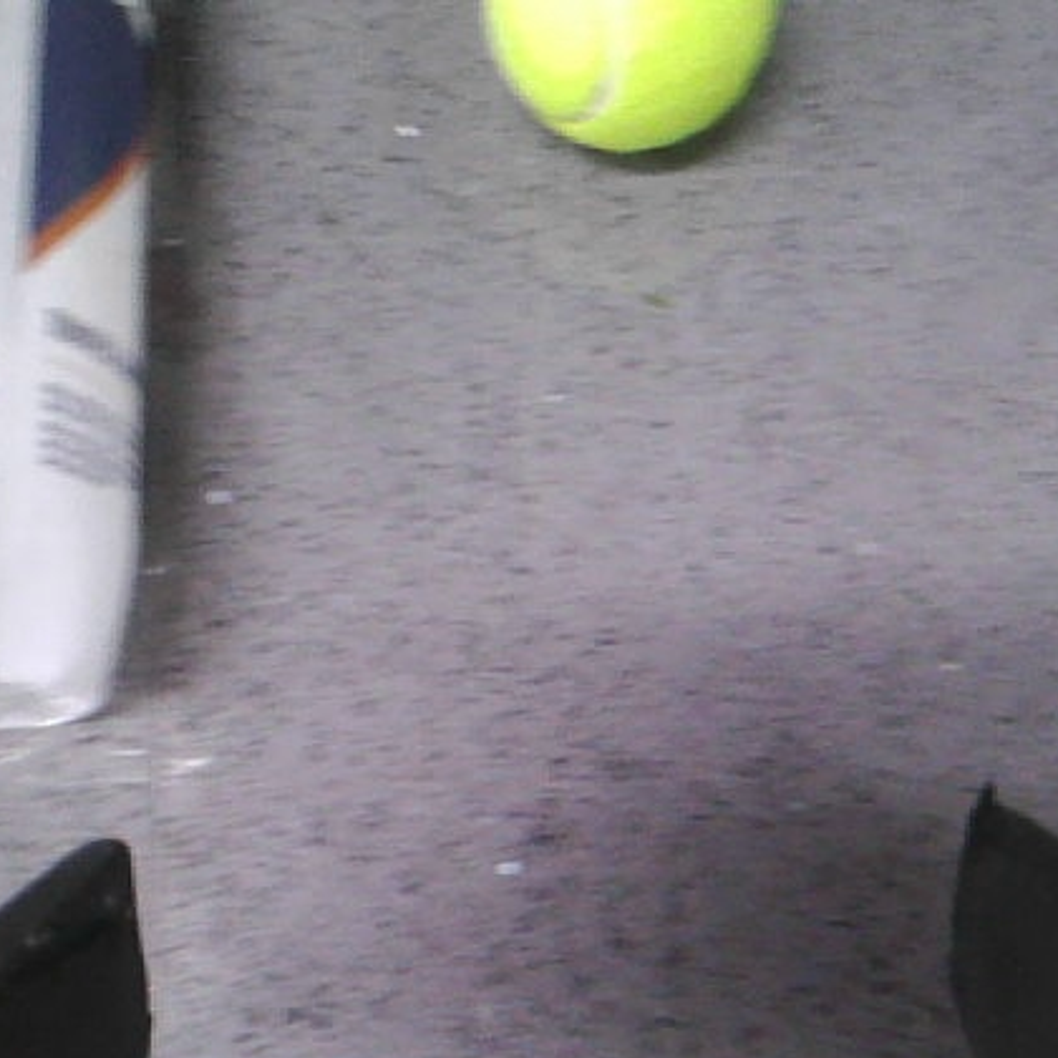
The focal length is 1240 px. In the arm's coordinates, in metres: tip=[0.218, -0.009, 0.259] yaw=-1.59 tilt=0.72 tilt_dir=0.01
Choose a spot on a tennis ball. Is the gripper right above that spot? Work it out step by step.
Tennis ball: pixel (615, 74)
Spot straight below the gripper: (575, 989)
Error right in the picture ≈ 0.015 m
Error up in the picture ≈ 0.192 m
Picture right, in the arm's axes = (cos(yaw), sin(yaw)) = (cos(-1.59), sin(-1.59)) = (-0.019, -1.000)
Picture up, in the arm's axes = (-sin(yaw), cos(yaw)) = (1.000, -0.019)
Move = error right * picture right + error up * picture up = 0.015 * (-0.019, -1.000) + 0.192 * (1.000, -0.019) = (0.192, -0.019) m
New position = tip + move = (0.218, -0.009) + (0.192, -0.019) = (0.410, -0.028) m
Length of the move = sqrt(0.192^2 + (-0.019)^2) = 0.193 m
Lined up (within 0.02 m)? 0.193 >= 0.02, so no
